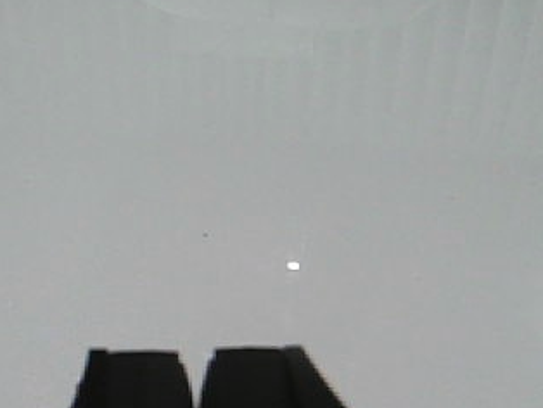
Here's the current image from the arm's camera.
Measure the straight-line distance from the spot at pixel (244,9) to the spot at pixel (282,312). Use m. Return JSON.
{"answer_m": 0.427}
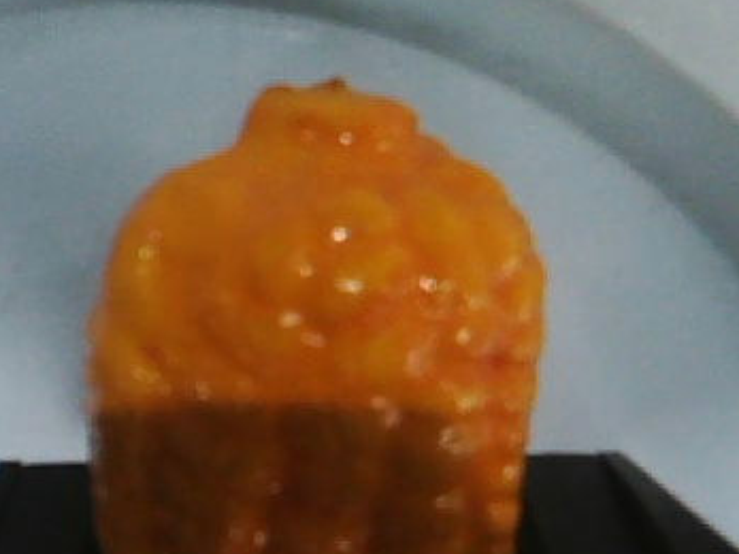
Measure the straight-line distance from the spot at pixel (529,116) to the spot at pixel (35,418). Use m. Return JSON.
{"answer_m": 0.080}
